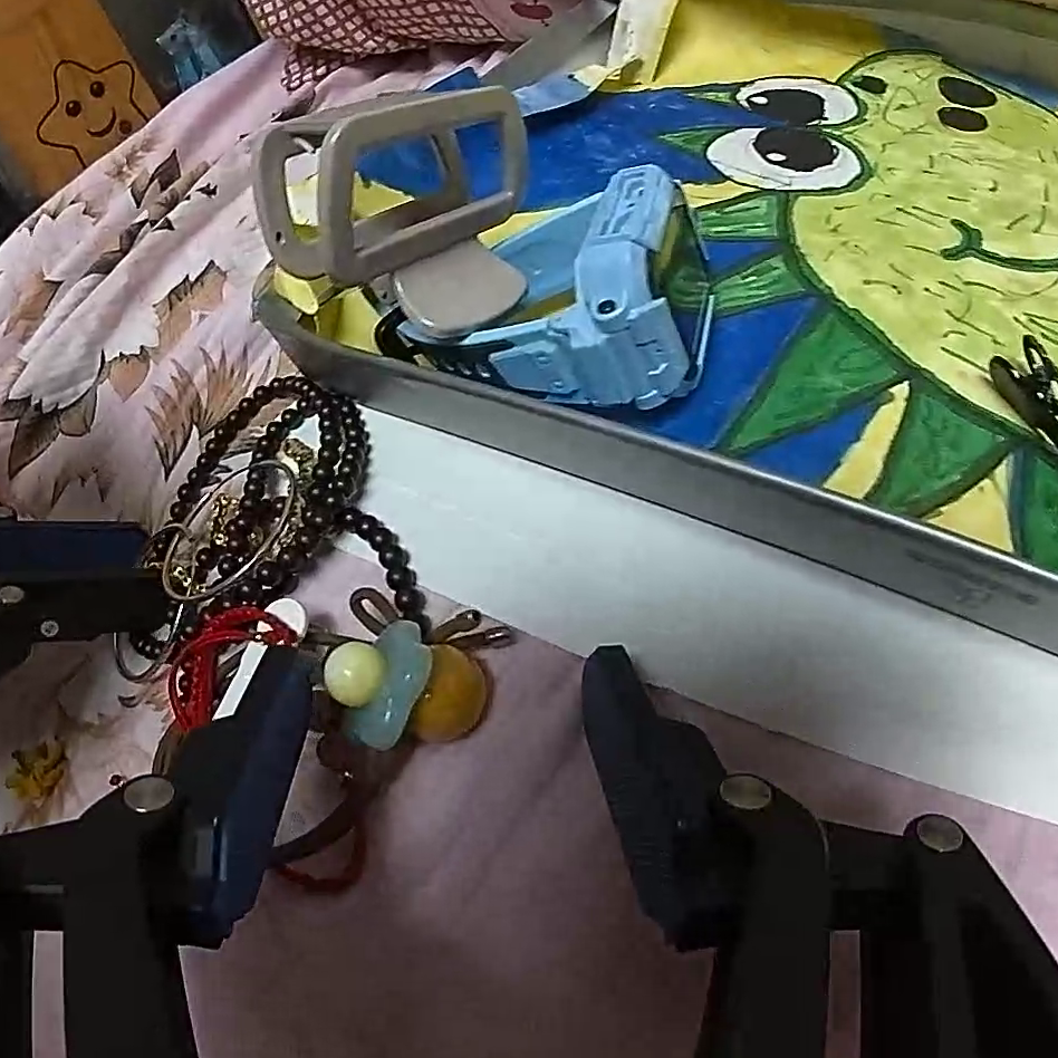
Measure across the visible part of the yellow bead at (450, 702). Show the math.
True span: about 1.6 cm
Edge pixels: (439, 741), (466, 654)
Span in the image = sqrt((466 - 439)^2 + (741 - 654)^2) = 91 px
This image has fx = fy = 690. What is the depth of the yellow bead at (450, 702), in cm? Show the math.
Distance from the camera = focal length * true span / span in the image = 690 * 1.6 / 91 = 12.1 cm
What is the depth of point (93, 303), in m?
0.270
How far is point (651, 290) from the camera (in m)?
0.120
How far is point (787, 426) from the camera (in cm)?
13.1
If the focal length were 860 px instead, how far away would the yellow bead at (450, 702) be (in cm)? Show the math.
Distance from the camera = focal length * true span / span in the image = 860 * 1.6 / 91 = 15.1 cm
